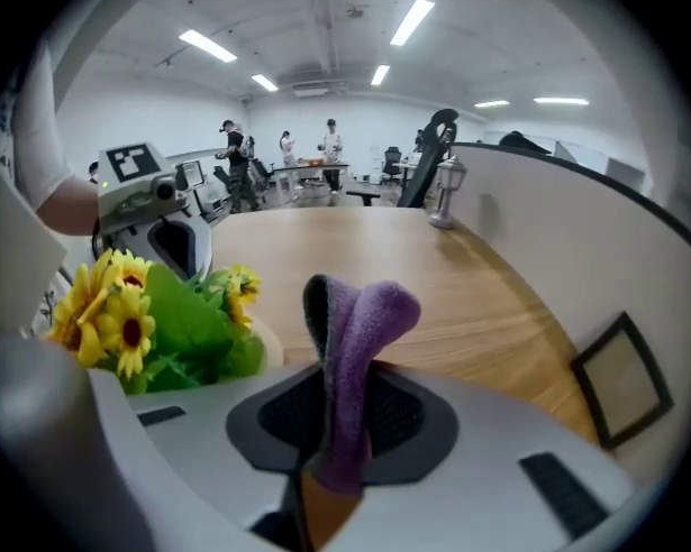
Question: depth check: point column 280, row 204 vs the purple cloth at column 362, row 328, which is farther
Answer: Point column 280, row 204, it's more distant.

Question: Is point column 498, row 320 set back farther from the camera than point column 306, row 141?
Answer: No.

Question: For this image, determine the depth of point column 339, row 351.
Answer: It's 8.7 cm away.

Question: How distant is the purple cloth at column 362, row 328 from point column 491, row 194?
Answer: Around 49.4 cm, point to point.

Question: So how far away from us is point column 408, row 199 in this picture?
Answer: 71.9 cm.

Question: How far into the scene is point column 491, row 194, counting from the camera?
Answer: About 32.7 cm from the camera.

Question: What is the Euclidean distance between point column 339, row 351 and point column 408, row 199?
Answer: About 80.4 cm, straight-line.

